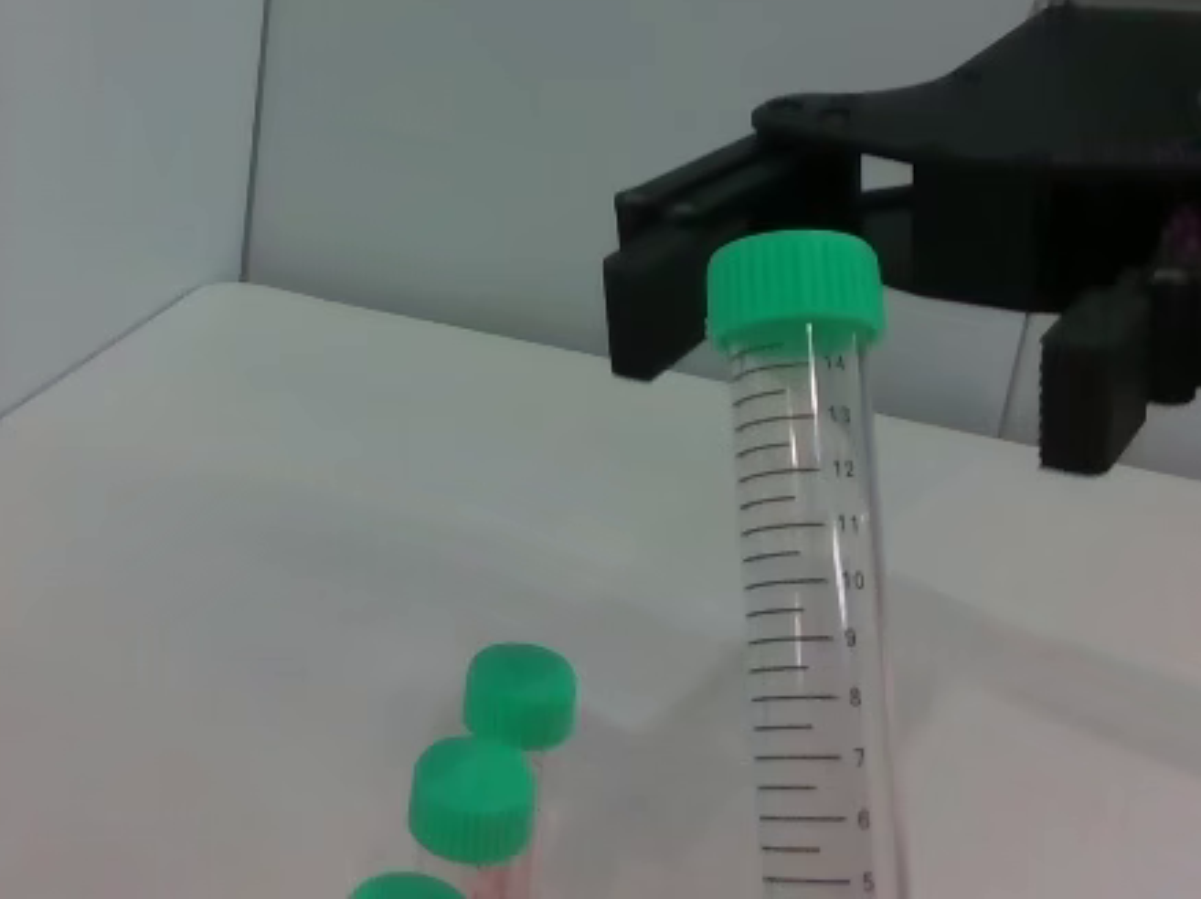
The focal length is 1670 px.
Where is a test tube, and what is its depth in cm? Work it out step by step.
Pixel: (470, 815)
Opposite edges: (408, 813), (534, 823)
Size in the image = sqrt((534 - 408)^2 + (823 - 813)^2) = 126 px
Actual size: about 2.1 cm
Distance from the camera = focal length * actual size / size in the image = 1670 * 2.1 / 126 = 27.8 cm
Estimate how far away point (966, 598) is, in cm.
62.8
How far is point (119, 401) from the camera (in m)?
0.70
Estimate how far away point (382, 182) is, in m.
0.85
